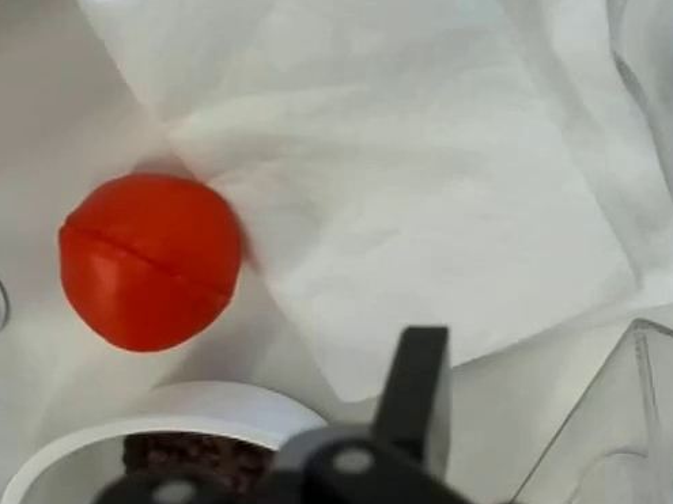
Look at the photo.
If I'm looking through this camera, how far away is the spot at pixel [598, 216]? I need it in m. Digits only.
0.329
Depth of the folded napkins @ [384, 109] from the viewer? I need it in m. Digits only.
0.323
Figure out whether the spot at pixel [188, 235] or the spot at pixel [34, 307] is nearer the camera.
spot at pixel [188, 235]
